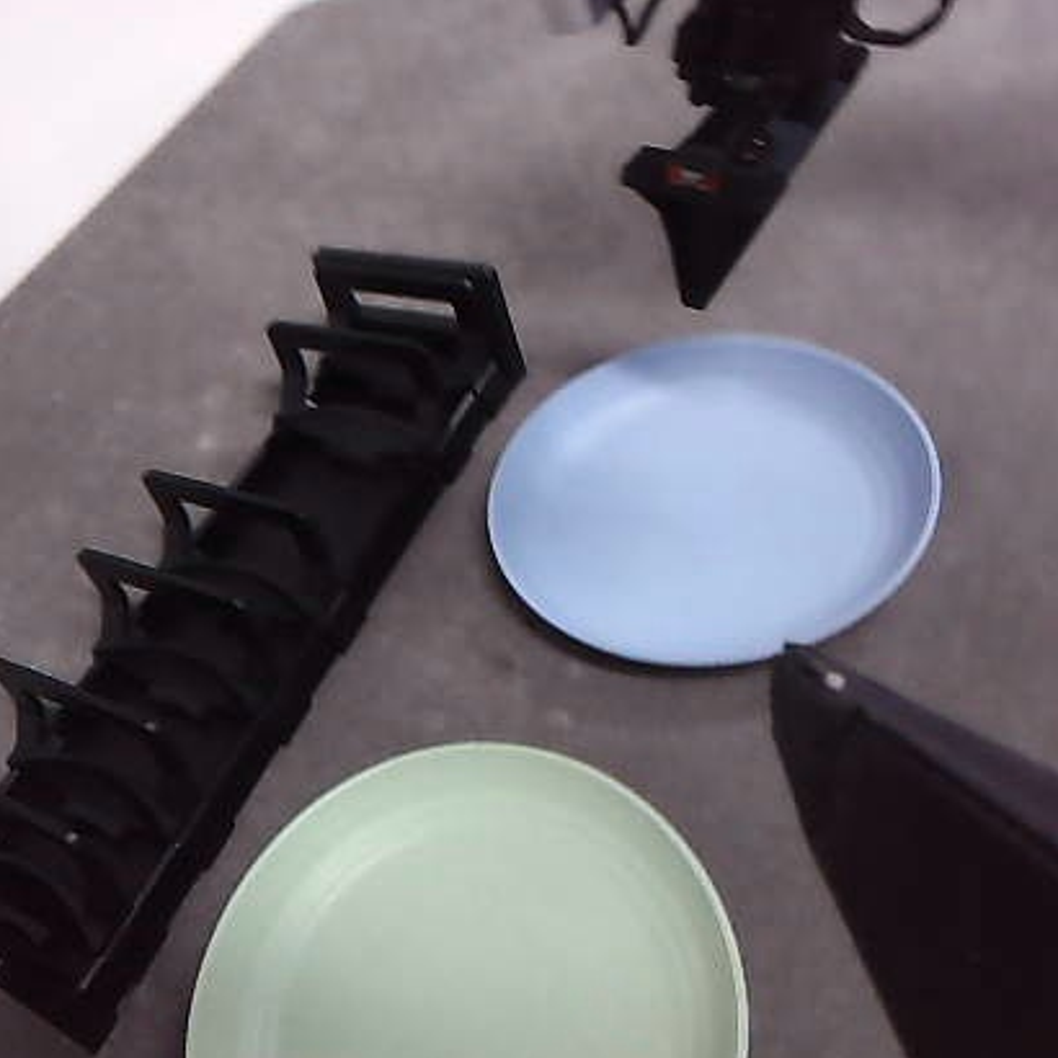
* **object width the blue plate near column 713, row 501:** 19.9 centimeters
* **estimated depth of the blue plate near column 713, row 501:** 55.8 centimeters
